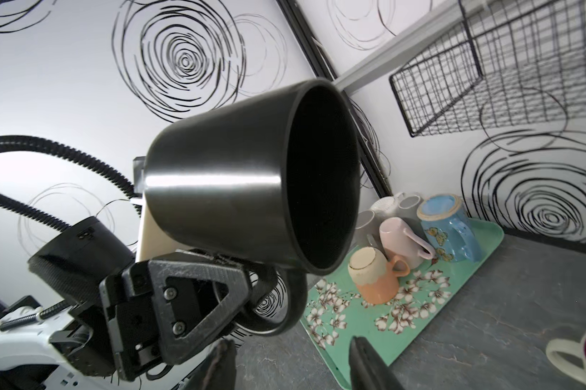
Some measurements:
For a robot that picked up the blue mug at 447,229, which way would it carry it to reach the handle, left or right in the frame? Left
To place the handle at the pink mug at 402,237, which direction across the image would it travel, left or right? Right
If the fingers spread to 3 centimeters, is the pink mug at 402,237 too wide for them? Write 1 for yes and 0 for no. 1
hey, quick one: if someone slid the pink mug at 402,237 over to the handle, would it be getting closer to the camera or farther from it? Closer
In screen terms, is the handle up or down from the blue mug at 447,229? Down
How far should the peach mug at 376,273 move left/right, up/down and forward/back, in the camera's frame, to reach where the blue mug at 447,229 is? 12.8 centimeters right, then 9.0 centimeters up, then 3.3 centimeters back
